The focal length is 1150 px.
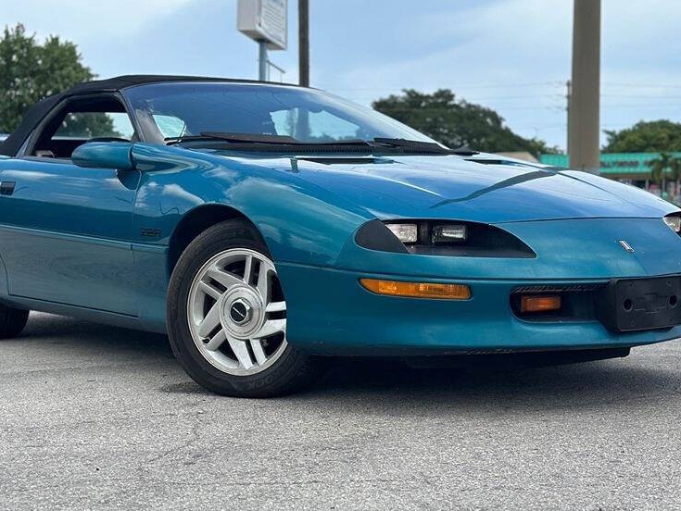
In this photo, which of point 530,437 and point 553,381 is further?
point 553,381

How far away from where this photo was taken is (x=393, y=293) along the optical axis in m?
3.76

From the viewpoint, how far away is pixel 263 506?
109 inches

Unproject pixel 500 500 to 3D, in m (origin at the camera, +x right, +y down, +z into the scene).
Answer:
(0.39, 0.60, 2.81)

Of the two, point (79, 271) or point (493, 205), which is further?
point (79, 271)

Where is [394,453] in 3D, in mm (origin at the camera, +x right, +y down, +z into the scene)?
(155, 572, 3326)

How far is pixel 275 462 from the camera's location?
3224mm

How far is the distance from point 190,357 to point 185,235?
500 mm

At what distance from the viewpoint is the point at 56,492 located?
2.92 metres

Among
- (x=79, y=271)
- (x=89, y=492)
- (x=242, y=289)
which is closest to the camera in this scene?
(x=89, y=492)

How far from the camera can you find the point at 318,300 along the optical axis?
3900 millimetres

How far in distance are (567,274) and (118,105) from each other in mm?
2538

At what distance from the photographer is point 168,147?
4.62 m

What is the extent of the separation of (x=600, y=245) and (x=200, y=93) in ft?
7.05

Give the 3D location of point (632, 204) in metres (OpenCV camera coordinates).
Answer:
(1.10, -0.19, 4.34)

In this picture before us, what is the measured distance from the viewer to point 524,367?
3.90 meters

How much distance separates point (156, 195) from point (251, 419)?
1.13 metres

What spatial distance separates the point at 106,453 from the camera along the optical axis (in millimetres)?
3367

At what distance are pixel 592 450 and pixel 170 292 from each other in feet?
5.78

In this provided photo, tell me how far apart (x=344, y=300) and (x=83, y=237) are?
1544 millimetres

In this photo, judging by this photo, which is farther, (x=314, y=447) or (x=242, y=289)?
(x=242, y=289)

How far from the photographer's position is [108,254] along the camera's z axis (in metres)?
4.77

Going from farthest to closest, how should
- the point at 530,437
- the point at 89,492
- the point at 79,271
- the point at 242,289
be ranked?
the point at 79,271
the point at 242,289
the point at 530,437
the point at 89,492
